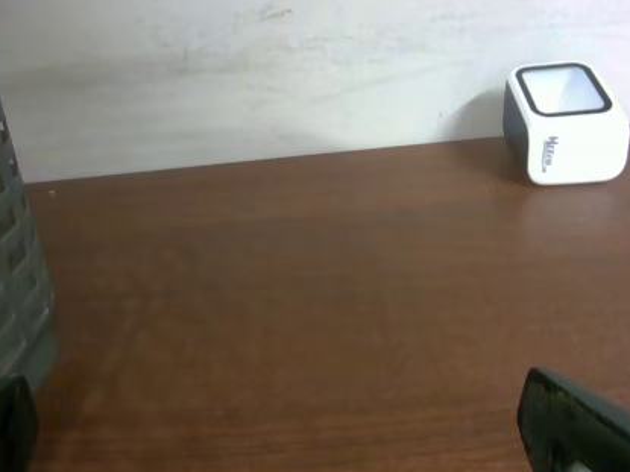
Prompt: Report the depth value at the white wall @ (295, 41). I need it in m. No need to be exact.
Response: 0.56 m

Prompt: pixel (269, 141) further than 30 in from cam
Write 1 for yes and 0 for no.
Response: 0

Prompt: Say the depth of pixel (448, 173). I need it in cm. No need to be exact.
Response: 55 cm

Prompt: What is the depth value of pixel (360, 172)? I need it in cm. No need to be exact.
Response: 57 cm

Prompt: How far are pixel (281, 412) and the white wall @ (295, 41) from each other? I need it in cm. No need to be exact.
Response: 42 cm

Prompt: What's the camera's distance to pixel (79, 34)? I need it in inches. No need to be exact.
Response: 22 in

